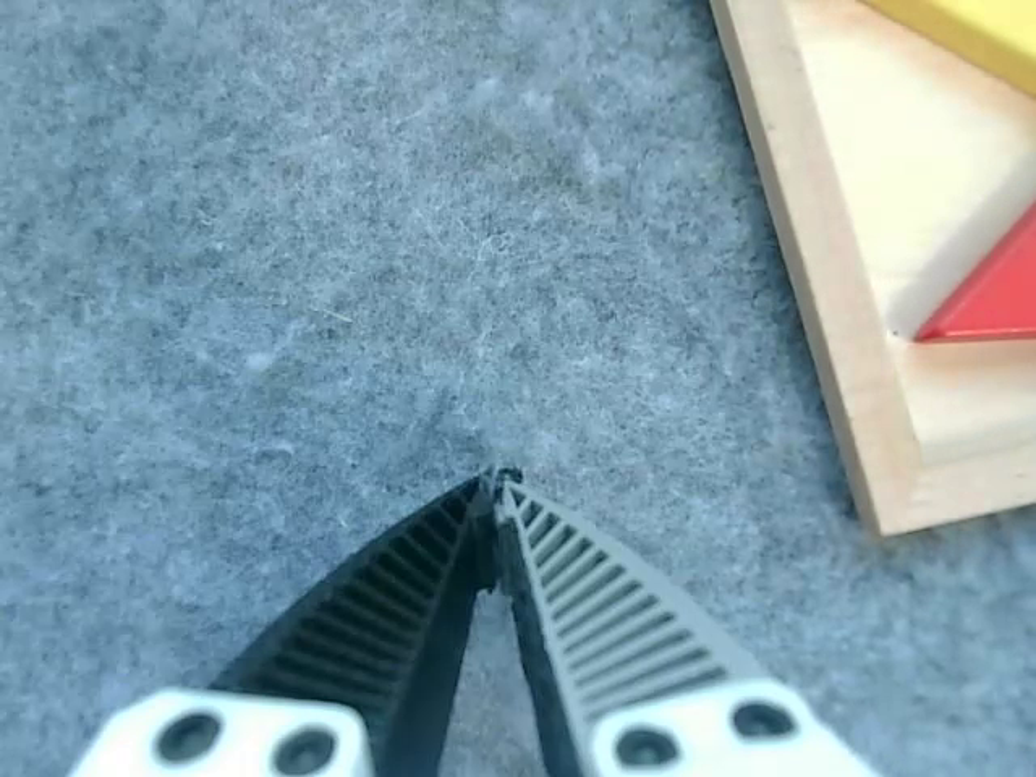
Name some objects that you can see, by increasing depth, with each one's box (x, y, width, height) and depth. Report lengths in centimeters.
red triangle block: [915, 204, 121, 139], 12.1 cm
wooden tray: [712, 0, 324, 534], 13.1 cm

